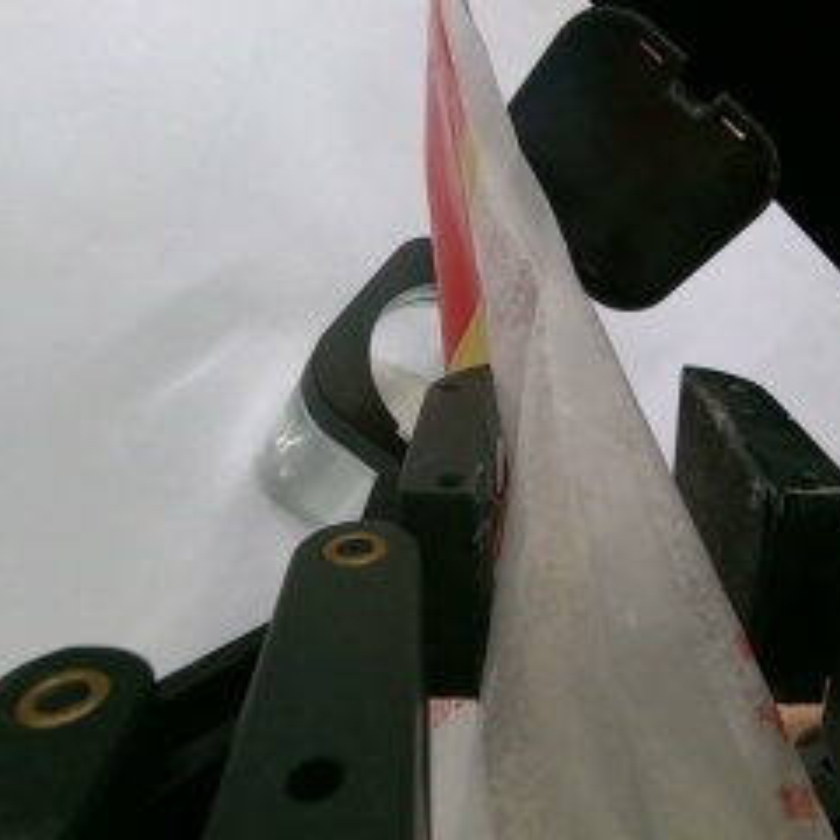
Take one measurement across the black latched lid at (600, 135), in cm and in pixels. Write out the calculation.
Real span ≈ 7.1 cm
Edges: (535, 70), (716, 251)
Span in the image = sqrt((716 - 535)^2 + (251 - 70)^2) = 256 px
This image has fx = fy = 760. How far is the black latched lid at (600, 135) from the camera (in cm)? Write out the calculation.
Distance from the camera = focal length * real span / span in the image = 760 * 7.1 / 256 = 21.1 cm
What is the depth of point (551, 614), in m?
0.076
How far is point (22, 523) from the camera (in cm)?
22.7
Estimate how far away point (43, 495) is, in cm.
23.3
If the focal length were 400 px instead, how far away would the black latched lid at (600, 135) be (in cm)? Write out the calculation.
Distance from the camera = focal length * real span / span in the image = 400 * 7.1 / 256 = 11.1 cm
